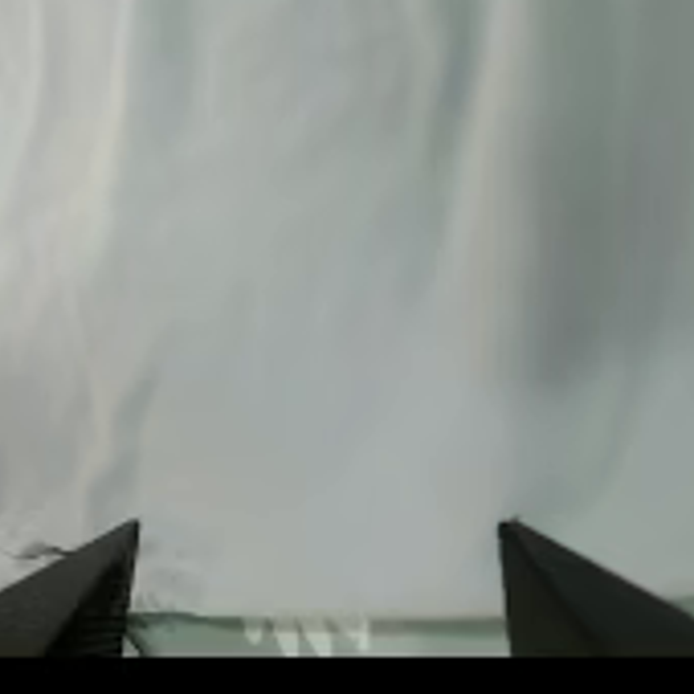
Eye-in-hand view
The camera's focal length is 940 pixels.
**Question:** How far from the camera would you say the point at (x=365, y=230) is?
**Answer:** Approximately 292 millimetres.

**Question:** How far from the camera would you say the point at (x=557, y=51) is?
**Answer:** Approximately 239 millimetres.

**Question:** How far from the camera would you say the point at (x=626, y=508) is?
**Answer:** Approximately 250 millimetres.

**Question:** How far from the camera would you say the point at (x=210, y=173) is?
**Answer:** Approximately 336 millimetres.

**Question:** How far from the camera would you say the point at (x=157, y=349) is?
**Answer:** Approximately 379 millimetres.

**Question:** How far from the camera would you say the point at (x=683, y=259) is?
**Answer:** Approximately 227 millimetres.

**Question:** The point at (x=532, y=430) — depth?
**Answer:** Approximately 264 millimetres.

**Question:** How far from the point at (x=683, y=259) is the point at (x=365, y=230)?
**Answer:** Approximately 100 millimetres.

